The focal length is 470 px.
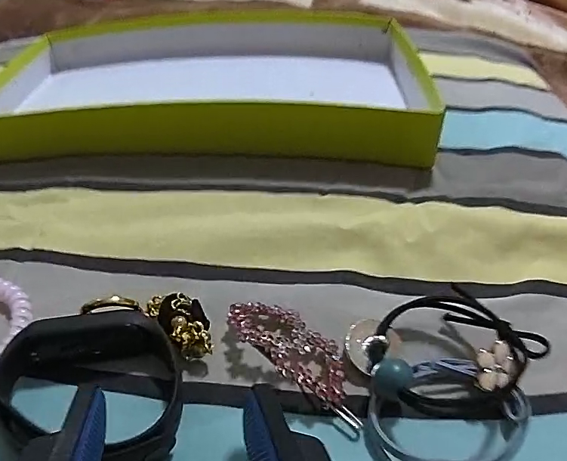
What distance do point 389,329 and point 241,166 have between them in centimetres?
11.2

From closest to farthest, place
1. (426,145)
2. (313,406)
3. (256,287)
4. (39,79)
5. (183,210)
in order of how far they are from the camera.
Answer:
(313,406), (256,287), (183,210), (426,145), (39,79)

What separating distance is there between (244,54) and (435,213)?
20.9 centimetres

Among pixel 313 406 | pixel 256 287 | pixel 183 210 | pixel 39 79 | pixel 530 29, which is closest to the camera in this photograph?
pixel 313 406

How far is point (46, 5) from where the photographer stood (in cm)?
69.3

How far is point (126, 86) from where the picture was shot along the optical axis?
1.005ft

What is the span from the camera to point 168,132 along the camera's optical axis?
0.228m

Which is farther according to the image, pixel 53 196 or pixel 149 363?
pixel 53 196

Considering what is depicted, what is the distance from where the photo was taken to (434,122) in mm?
217

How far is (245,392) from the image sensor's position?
0.142m

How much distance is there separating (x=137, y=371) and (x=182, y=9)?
65.4 centimetres

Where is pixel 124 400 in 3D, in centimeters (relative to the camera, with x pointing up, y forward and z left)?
(-5.5, 13.7, 5.0)

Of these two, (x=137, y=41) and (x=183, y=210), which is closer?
(x=183, y=210)

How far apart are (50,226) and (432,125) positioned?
0.623 ft

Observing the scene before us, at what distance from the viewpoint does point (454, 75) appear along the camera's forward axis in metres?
0.332

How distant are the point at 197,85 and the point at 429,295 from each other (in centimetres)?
21.1

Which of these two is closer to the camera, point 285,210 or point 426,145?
point 285,210

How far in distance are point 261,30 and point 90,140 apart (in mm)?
171

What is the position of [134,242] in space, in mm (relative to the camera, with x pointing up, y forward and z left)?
(-5, 190, 63)

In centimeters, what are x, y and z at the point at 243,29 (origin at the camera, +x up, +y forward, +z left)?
(15.4, 33.3, 2.4)

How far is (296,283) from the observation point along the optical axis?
0.176m

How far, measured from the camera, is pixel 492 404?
0.141m

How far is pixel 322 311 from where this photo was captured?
0.166 metres
